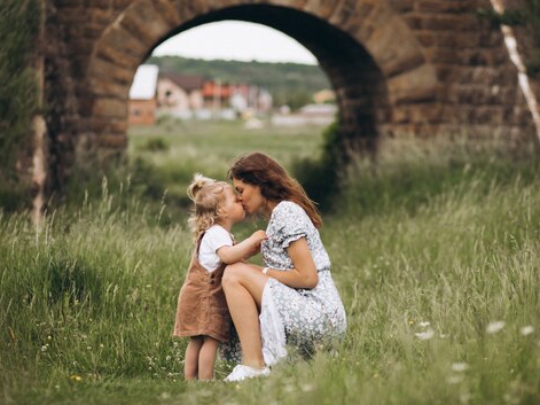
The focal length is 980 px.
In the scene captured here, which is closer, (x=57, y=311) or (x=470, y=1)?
(x=57, y=311)

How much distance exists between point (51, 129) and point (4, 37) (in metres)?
1.05

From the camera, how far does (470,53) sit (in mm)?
11922

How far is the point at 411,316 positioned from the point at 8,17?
6.18 metres

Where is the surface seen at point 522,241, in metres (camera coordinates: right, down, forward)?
(1.80, 0.28, 6.95)

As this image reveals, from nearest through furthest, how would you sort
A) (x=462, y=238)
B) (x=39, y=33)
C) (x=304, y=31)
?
(x=462, y=238), (x=39, y=33), (x=304, y=31)

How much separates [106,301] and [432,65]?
703 centimetres

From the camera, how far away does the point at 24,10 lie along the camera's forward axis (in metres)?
10.3

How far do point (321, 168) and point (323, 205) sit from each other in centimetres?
142

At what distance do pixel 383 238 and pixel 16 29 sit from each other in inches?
175

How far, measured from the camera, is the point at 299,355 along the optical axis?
4.99m

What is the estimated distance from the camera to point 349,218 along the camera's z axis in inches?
427

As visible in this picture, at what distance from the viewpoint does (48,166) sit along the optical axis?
1015cm

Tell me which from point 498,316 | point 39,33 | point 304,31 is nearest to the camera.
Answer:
point 498,316

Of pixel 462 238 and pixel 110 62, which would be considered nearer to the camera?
pixel 462 238

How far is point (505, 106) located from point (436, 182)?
5.15ft

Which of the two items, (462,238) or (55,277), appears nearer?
(55,277)

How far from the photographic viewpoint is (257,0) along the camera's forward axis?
11399 mm

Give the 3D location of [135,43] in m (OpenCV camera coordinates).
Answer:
(-1.53, -1.82, 11.23)

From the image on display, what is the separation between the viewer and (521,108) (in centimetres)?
1089

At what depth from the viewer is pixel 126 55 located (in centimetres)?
1125

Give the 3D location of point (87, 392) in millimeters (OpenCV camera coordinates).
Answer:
(-852, 890, 4622)

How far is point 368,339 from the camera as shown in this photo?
539 centimetres
